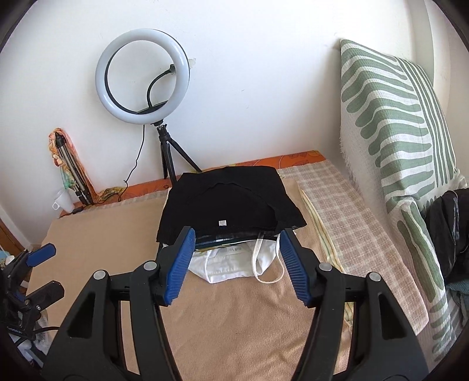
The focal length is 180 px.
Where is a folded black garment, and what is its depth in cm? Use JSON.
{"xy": [229, 205], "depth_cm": 33.3}
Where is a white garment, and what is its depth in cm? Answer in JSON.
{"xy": [229, 264], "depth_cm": 30.3}
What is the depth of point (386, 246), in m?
0.271
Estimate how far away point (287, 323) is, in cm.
20.8
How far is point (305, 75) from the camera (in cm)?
42.7
